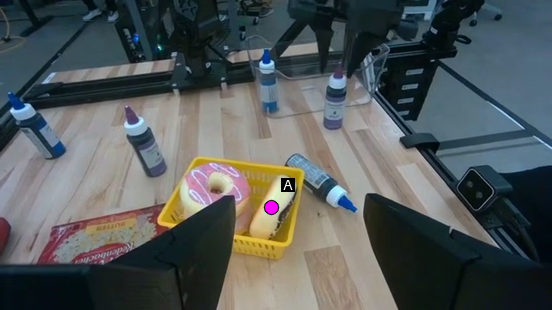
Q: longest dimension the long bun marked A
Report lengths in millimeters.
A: 75 millimetres
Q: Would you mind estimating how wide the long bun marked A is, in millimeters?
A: 33 millimetres
